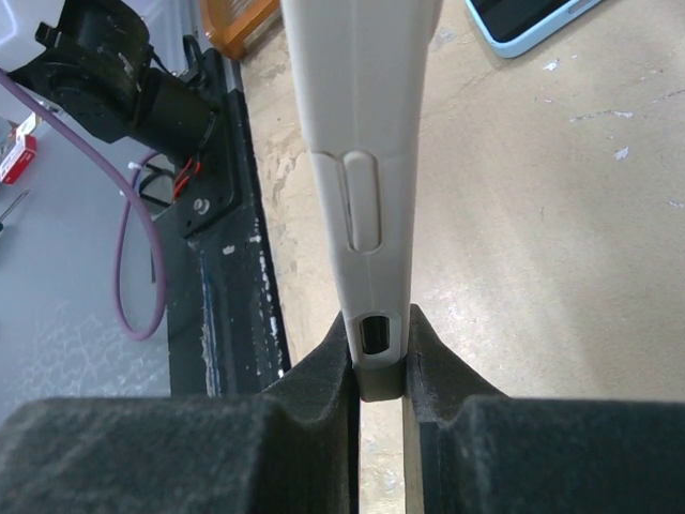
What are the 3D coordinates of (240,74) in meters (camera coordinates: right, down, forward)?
(-0.097, -0.176, 0.461)

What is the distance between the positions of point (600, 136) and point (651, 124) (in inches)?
0.90

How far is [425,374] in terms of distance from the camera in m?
0.086

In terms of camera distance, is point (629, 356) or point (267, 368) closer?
point (629, 356)

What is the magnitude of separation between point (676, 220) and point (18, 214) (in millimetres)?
779

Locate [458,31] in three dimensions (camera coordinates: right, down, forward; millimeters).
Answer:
(78, -150, 304)

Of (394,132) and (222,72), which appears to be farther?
(222,72)

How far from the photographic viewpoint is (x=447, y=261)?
261 mm

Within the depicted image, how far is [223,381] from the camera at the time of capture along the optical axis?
0.338 m

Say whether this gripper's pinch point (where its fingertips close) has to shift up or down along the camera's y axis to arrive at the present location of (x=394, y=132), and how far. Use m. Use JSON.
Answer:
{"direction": "up", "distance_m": 0.034}

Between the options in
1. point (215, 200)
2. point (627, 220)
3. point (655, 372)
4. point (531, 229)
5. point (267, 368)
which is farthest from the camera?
point (215, 200)

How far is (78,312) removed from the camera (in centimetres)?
49.9

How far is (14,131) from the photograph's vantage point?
2.743ft

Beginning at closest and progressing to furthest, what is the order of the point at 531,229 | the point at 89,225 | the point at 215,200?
the point at 531,229 → the point at 215,200 → the point at 89,225

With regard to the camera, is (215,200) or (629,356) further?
(215,200)

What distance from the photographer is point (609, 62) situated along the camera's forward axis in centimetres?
23.4

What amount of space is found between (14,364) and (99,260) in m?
0.174

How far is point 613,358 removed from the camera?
0.195 m

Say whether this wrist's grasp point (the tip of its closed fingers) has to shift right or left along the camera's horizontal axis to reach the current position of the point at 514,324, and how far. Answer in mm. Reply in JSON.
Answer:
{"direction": "right", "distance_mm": 73}

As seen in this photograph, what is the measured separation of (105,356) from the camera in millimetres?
443

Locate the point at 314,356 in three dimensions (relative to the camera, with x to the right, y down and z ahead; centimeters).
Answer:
(-0.6, 2.1, 10.0)

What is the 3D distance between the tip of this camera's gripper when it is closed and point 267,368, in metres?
0.190

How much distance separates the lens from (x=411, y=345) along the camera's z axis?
0.103 meters

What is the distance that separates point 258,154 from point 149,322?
0.566 ft

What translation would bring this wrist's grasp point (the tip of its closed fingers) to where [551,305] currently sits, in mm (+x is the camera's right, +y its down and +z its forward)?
(89, 6, 69)

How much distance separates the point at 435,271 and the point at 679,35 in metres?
0.172

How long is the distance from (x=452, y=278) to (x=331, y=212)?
19.8 cm
